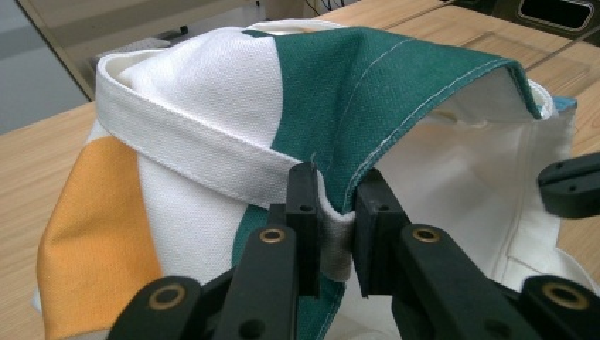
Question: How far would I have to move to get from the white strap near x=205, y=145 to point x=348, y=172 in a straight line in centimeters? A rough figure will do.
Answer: about 6 centimeters

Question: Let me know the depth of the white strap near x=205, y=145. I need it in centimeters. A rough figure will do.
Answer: about 12 centimeters

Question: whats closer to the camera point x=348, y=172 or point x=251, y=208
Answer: point x=348, y=172

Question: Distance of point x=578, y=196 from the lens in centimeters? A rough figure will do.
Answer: about 14 centimeters

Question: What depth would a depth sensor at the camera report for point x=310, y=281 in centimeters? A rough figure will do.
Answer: about 8 centimeters

